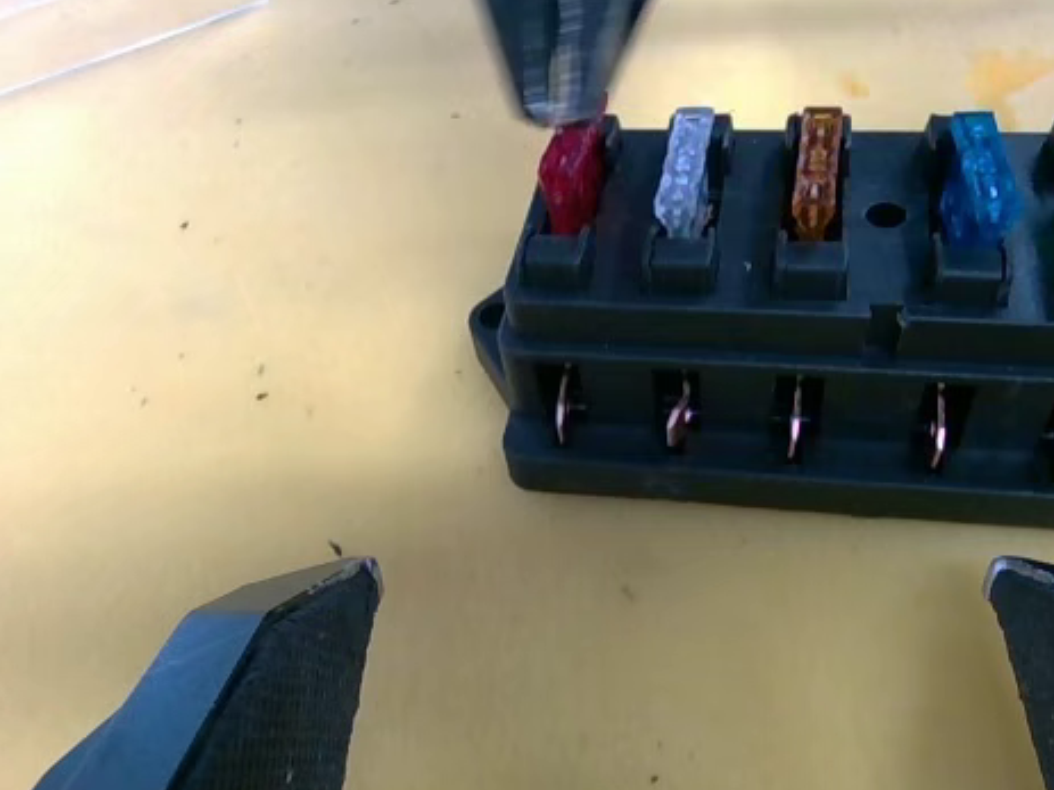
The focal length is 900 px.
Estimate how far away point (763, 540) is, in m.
0.12
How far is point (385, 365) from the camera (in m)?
0.14
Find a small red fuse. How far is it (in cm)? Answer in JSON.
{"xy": [574, 165], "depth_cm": 10.6}
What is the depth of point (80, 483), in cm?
12.9
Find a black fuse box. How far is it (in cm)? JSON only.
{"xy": [1043, 381], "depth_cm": 10.0}
